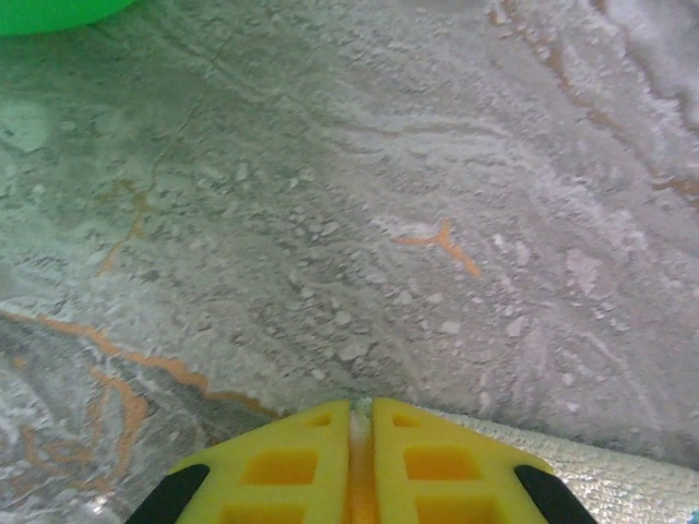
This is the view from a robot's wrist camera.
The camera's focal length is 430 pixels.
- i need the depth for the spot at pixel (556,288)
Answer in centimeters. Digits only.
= 10.0
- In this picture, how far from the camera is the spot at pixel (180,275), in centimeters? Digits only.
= 9.1
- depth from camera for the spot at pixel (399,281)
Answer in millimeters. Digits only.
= 96
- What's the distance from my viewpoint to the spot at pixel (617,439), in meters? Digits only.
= 0.102
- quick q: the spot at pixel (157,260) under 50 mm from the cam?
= No
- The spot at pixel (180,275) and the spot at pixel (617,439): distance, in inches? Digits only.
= 4.3
